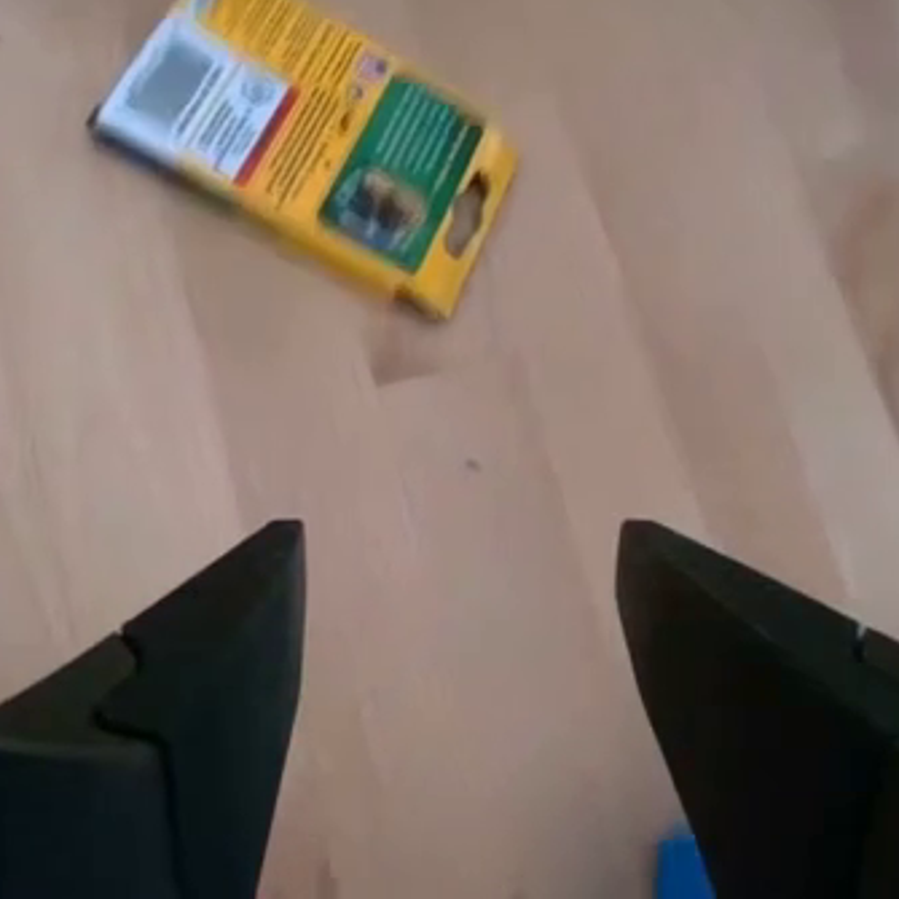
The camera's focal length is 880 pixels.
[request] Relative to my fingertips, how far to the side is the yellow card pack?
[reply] left: 4.7 cm
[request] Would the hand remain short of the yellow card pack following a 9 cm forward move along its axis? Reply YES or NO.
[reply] YES
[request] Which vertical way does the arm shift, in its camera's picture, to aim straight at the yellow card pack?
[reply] up
